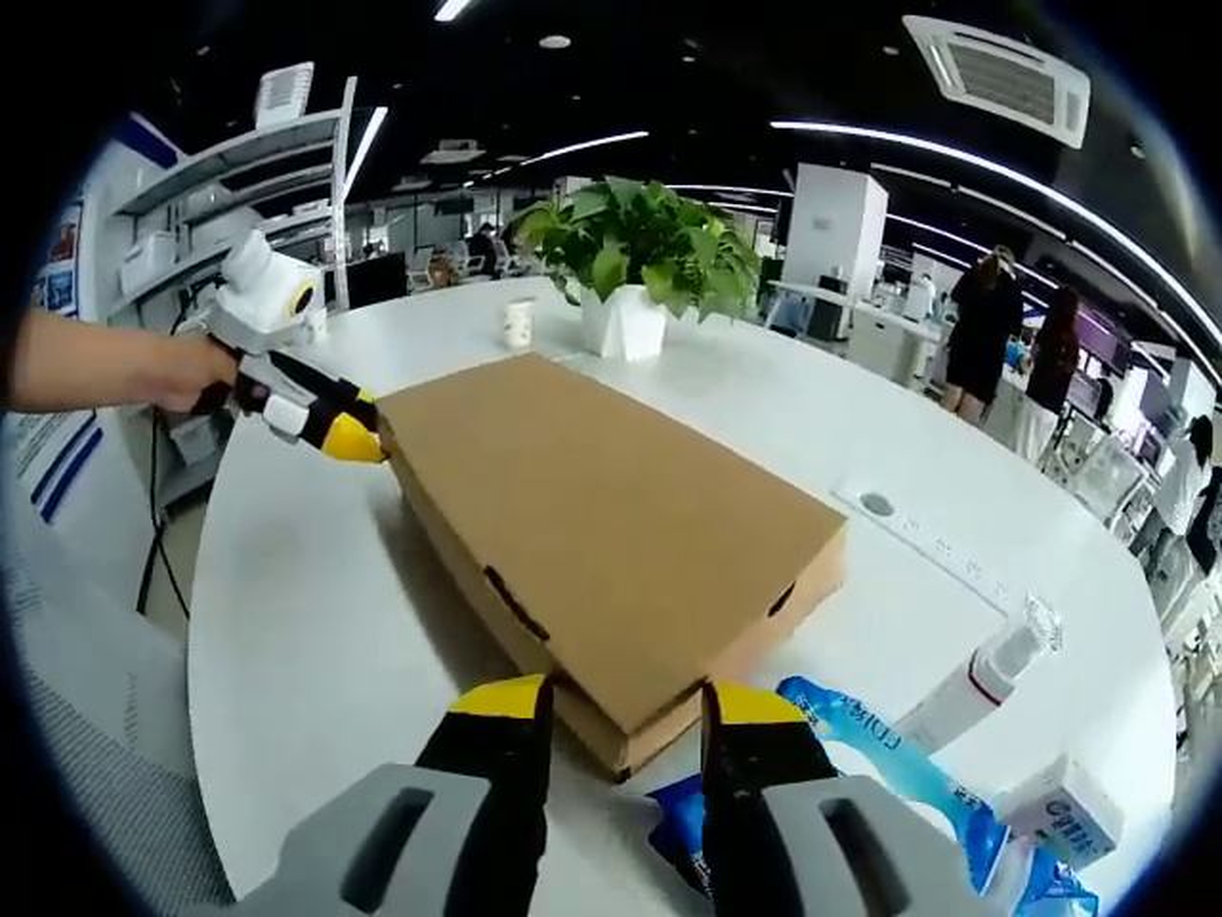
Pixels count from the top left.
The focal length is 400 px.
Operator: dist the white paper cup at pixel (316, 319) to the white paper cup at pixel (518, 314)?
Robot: Around 68.5 centimetres.
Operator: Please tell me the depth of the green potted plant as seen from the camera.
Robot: Around 49.6 centimetres.
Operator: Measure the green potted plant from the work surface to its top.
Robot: Around 26.5 centimetres.
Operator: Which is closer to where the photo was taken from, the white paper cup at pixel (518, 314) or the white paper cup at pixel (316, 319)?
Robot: The white paper cup at pixel (518, 314).
